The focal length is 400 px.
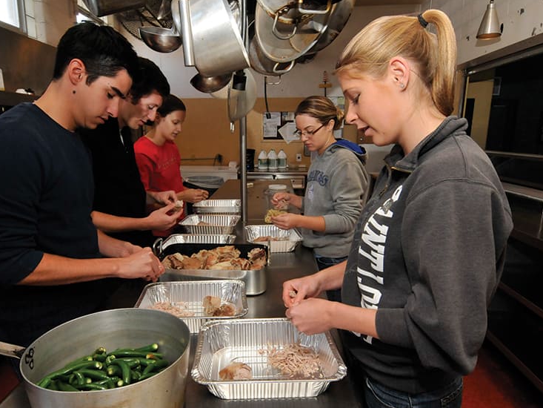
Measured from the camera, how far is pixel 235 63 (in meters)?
1.42

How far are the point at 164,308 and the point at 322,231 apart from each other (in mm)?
910

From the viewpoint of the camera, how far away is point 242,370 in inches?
41.2

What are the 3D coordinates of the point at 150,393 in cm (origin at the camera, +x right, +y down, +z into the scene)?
(-24, 37, 75)

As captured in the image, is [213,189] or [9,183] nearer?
[9,183]

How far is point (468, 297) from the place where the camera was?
779mm

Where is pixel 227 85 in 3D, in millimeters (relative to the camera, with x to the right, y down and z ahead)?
(-293, -778, 2633)

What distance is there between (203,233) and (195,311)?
106cm

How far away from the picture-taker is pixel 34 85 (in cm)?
355

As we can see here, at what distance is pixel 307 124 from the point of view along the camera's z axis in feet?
7.25

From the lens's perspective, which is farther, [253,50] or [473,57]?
[473,57]

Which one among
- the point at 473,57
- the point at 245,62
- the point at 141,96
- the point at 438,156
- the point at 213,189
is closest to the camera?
the point at 438,156

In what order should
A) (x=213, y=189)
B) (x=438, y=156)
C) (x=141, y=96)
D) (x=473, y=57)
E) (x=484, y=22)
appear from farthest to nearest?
(x=213, y=189) > (x=473, y=57) > (x=484, y=22) > (x=141, y=96) > (x=438, y=156)

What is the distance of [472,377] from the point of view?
276 cm

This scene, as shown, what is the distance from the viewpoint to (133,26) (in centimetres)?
202

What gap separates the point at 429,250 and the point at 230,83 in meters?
2.08

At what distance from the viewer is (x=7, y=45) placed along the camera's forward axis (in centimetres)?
318

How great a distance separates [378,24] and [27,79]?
11.6ft

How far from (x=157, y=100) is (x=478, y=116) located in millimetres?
3648

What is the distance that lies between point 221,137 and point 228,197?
115 inches

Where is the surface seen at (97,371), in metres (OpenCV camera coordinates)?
(-0.41, 0.39, 0.90)

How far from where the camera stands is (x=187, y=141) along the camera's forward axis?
624 centimetres

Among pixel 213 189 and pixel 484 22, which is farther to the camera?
pixel 213 189
